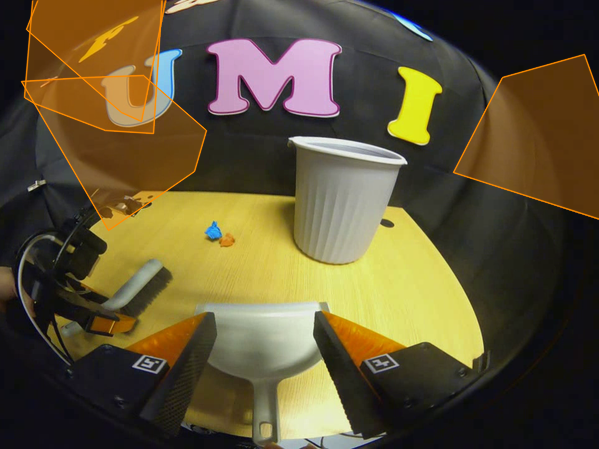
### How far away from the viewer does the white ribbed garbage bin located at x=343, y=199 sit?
31.4 centimetres

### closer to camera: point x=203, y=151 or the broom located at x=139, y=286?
the broom located at x=139, y=286

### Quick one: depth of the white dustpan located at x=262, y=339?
23.2 centimetres

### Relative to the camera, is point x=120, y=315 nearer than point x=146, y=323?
yes

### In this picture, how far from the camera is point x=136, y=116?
38.2 centimetres

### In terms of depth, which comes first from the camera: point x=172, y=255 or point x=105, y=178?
point x=172, y=255

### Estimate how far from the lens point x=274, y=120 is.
46.8 centimetres

